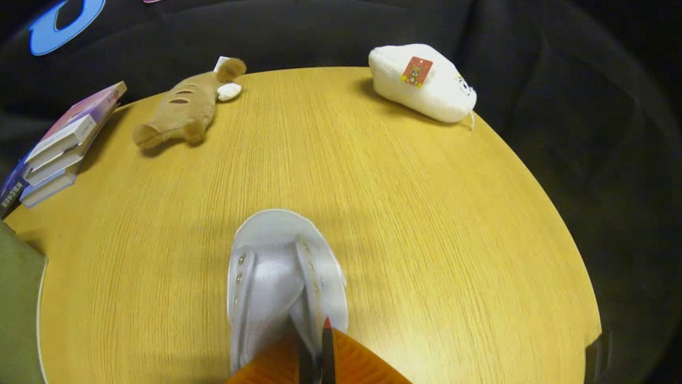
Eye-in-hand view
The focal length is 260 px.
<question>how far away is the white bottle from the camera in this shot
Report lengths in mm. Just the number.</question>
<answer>no white bottle in this image</answer>
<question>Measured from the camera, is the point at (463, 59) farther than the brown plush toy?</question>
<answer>yep</answer>
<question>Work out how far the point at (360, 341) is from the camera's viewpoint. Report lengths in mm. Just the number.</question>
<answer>169</answer>
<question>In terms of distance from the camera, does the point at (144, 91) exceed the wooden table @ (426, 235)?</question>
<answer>yep</answer>
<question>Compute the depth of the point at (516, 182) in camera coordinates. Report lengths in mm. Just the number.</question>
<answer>309</answer>
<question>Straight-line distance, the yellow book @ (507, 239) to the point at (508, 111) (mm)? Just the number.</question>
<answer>not in view</answer>
